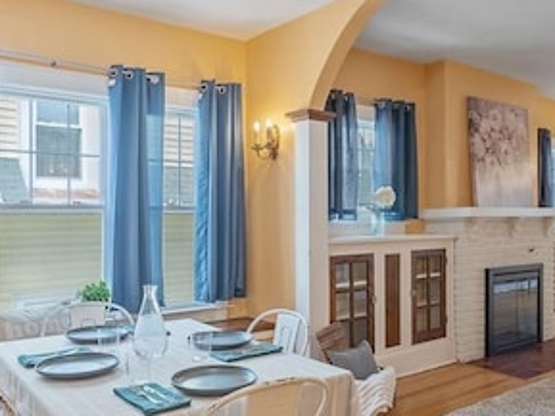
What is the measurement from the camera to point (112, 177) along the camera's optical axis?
149 inches

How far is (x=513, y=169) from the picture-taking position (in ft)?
18.9

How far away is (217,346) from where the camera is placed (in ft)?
7.92

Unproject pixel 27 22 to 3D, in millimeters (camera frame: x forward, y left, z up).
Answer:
(3567, 1531, 1146)

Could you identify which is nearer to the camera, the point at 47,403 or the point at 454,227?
the point at 47,403

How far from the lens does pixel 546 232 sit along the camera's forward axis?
5.86 metres

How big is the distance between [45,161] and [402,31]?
276cm

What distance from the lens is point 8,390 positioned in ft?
7.36

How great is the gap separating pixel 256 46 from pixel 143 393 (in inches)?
123

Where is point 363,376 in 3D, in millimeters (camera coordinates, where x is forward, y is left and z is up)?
(3838, -594, -1153)

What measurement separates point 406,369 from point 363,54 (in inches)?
106

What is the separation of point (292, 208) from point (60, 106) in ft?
5.49

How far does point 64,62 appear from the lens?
366 centimetres

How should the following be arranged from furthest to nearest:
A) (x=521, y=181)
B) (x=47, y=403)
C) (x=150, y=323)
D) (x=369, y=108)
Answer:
(x=521, y=181), (x=369, y=108), (x=150, y=323), (x=47, y=403)

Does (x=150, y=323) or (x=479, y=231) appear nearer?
(x=150, y=323)

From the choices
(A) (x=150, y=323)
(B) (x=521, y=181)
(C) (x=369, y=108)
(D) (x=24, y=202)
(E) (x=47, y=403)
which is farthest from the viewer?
(B) (x=521, y=181)

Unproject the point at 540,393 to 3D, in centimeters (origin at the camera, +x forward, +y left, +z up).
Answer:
(401, -190, -135)

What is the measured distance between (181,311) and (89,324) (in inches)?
45.4

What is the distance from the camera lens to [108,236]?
12.5 feet

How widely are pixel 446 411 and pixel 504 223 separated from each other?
226 cm

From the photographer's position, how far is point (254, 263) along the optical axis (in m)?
4.34

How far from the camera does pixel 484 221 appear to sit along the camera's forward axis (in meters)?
5.15

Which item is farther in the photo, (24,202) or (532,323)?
(532,323)
